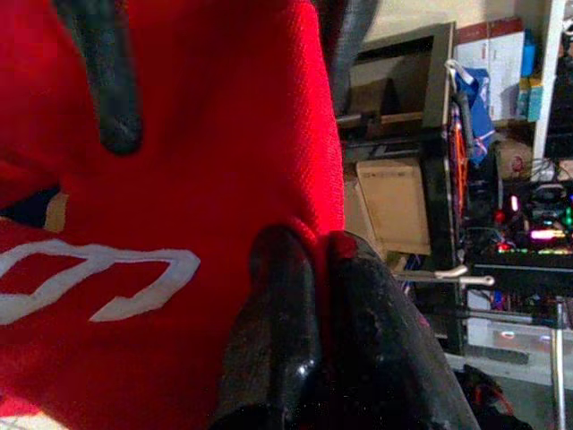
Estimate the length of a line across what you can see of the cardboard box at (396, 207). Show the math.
Physical size ≈ 18.5 cm
Edges: (368, 211), (424, 204)
Size in pixels = sqrt((424 - 368)^2 + (211 - 204)^2) = 56 px
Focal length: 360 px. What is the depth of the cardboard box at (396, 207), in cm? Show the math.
Distance from the camera = focal length * physical size / size in pixels = 360 * 18.5 / 56 = 118.9 cm
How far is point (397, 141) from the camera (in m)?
1.040
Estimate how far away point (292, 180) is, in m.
0.091
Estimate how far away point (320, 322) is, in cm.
6.2
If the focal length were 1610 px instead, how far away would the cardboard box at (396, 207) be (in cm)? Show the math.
Distance from the camera = focal length * physical size / size in pixels = 1610 * 18.5 / 56 = 531.9 cm
